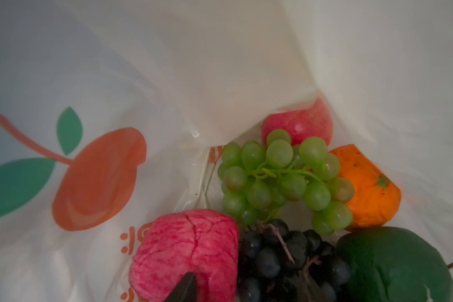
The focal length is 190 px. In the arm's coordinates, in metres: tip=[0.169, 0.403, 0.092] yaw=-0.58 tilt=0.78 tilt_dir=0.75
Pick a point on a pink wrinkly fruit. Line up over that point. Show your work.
Pink wrinkly fruit: at (186, 254)
Where the gripper would land: (239, 274)
Gap right in the image ≈ -0.030 m
Gap up in the image ≈ 0.010 m
Image right, in the arm's axes = (cos(yaw), sin(yaw)) = (cos(-0.58), sin(-0.58)) = (0.836, -0.548)
Image up, in the arm's axes = (-sin(yaw), cos(yaw)) = (0.548, 0.836)
Move = gap right × image right + gap up × image up = -0.030 × (0.836, -0.548) + 0.010 × (0.548, 0.836) = (-0.020, 0.025) m
Goal = tip + move = (0.169, 0.403) + (-0.020, 0.025) = (0.149, 0.428) m
Length of the move = √((-0.020)² + 0.025²) = 0.032 m
Lined up to begin with (within 0.02 m)? 0.032 ≥ 0.02, so no
